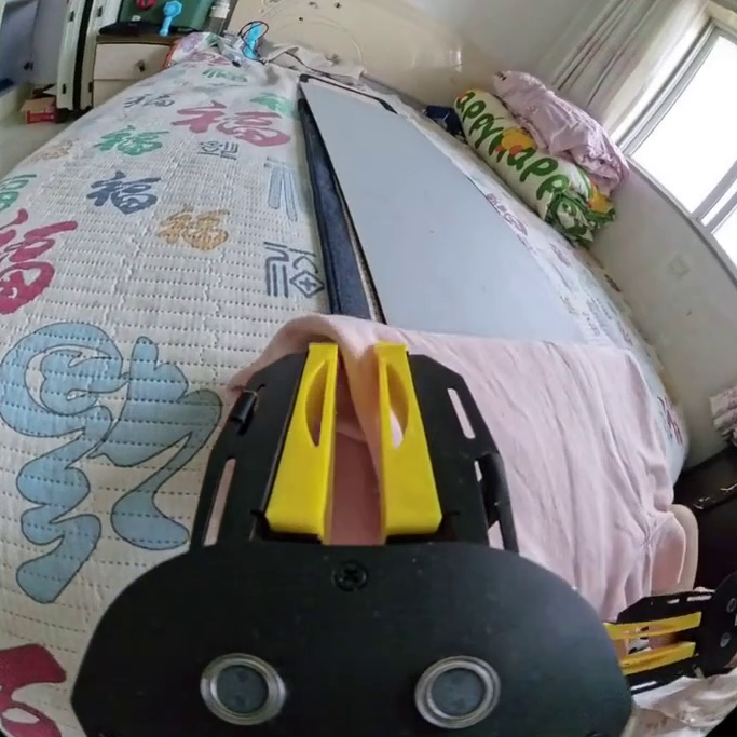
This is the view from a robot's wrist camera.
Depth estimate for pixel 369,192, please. That's 47.8 centimetres.
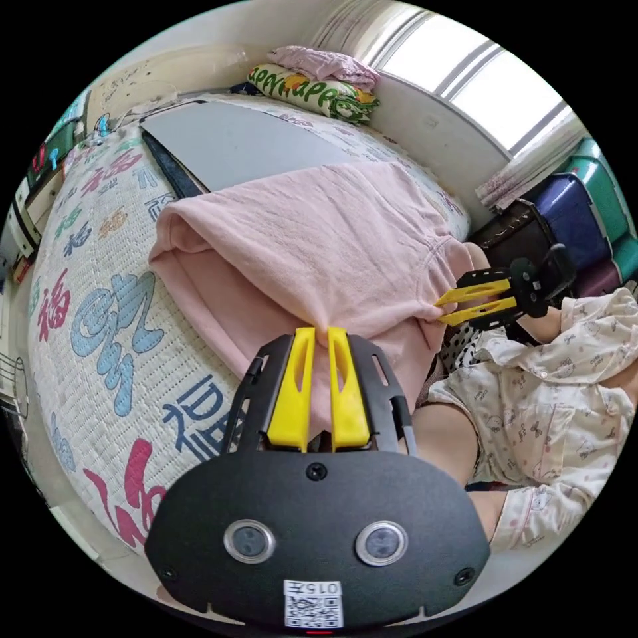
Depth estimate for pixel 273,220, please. That's 25.1 centimetres.
